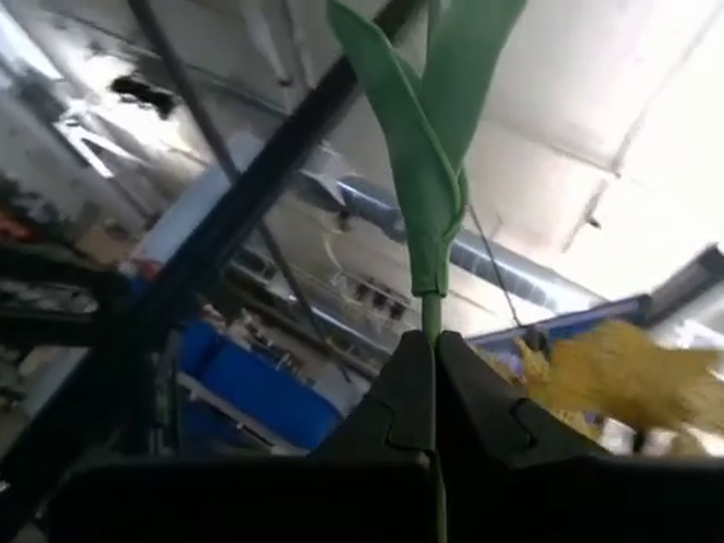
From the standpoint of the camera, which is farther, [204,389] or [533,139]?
[533,139]

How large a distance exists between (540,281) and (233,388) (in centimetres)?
231.6

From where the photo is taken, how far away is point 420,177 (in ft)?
0.386

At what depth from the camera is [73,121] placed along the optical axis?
4.728m

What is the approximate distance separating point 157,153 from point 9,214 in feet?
5.096

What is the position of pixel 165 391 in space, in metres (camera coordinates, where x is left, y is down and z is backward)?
(0.163, 0.100, -0.414)

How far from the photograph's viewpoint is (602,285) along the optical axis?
3.321 meters

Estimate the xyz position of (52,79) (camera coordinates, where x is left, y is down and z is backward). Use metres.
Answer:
(2.880, -1.791, -4.668)

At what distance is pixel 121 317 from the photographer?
0.416 metres

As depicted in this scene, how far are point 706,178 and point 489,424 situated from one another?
9.113ft

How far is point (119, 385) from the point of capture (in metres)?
0.396

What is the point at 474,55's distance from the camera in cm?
12.1

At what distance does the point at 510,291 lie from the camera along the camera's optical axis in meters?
3.593

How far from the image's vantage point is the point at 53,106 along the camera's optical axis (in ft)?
15.331

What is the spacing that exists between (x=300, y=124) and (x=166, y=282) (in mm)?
209

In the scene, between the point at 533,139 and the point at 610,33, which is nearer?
the point at 610,33

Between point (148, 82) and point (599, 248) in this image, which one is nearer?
point (599, 248)
